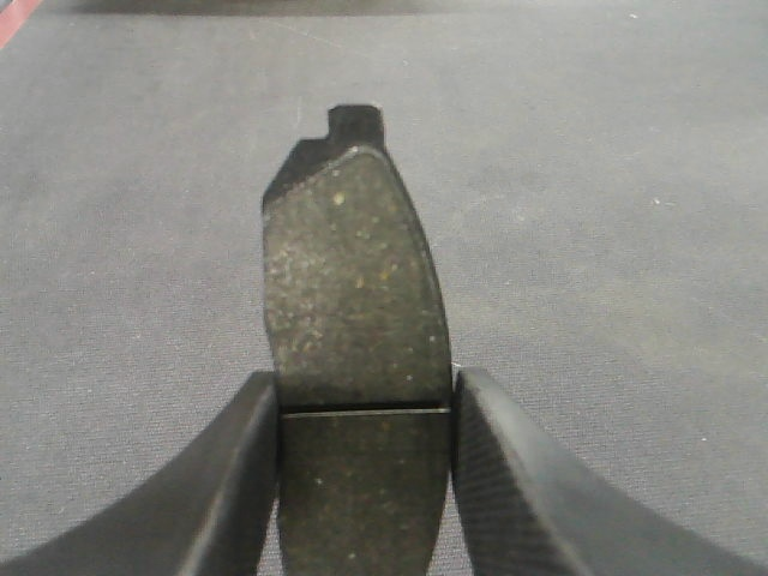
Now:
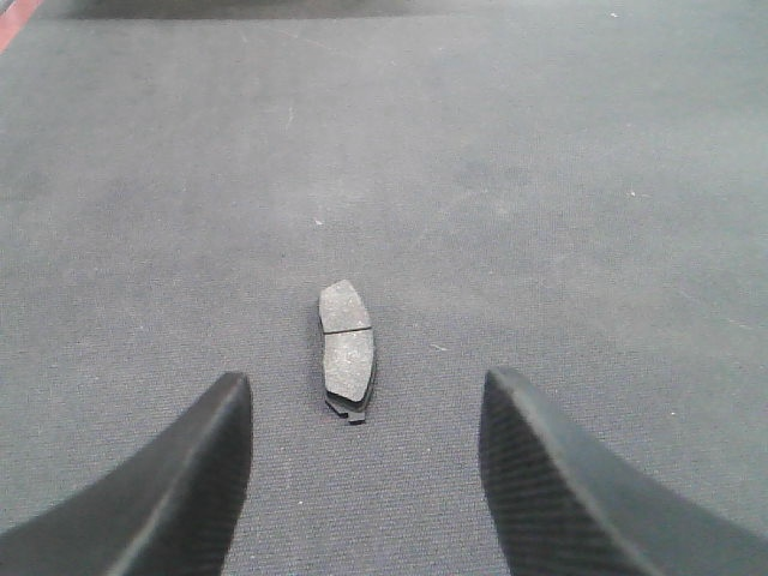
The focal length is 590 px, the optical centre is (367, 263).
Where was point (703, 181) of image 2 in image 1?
[731, 190]
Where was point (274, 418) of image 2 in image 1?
hidden
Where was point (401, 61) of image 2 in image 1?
[413, 61]
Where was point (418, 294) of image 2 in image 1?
hidden
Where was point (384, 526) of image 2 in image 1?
hidden
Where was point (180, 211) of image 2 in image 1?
[182, 214]
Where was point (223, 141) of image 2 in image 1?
[229, 140]
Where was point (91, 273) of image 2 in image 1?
[88, 277]
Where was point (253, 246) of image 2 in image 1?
[258, 251]
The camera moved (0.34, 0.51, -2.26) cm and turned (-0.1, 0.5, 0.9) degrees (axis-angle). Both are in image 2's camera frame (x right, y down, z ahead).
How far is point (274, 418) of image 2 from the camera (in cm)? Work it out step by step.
Match in image 1: hidden, so can't triangulate
Depth ≈ 35.6 cm
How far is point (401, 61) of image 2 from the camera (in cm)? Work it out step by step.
Match in image 1: (413, 61)
Lens distortion: small
Without the rotation = (413, 61) rotated by (0.1, -0.5, -0.9) degrees = (405, 59)
Disparity in x = 405 − 401 = 4 px, too small to triangulate
Depth ≈ 69.9 cm
